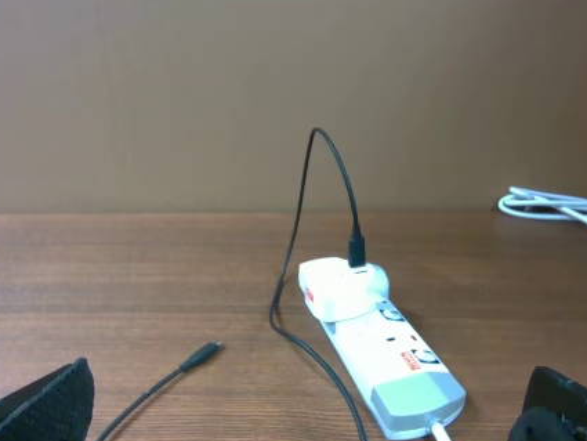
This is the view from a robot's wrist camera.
<question>For this photo, is point [357, 325] or point [84, 47] closer to the camera? Reply in plain English.</question>
<answer>Going with point [357, 325].</answer>
<question>Please estimate how far point [166, 199] lies from point [167, 275]. Reply in plain English.</question>
<answer>It comes to 17.8 centimeters.</answer>
<question>Kindly provide the distance between point [84, 47] and point [365, 143]. Reply in plain English.</question>
<answer>Just about 37.0 centimeters.</answer>
<question>Given point [365, 143] and point [167, 275], return the one closer to the camera. Reply in plain English.</question>
<answer>Point [167, 275] is closest.</answer>
<question>What is the depth value of point [127, 60]? Reply in plain English.</question>
<answer>The depth is 55.7 centimeters.</answer>
<question>Please report the distance between the lens and point [586, 130]. Reply in plain English.</question>
<answer>Around 59.9 centimeters.</answer>
<question>From the camera, how far is point [166, 199]? Reply in plain English.</question>
<answer>63.8 centimeters or so.</answer>
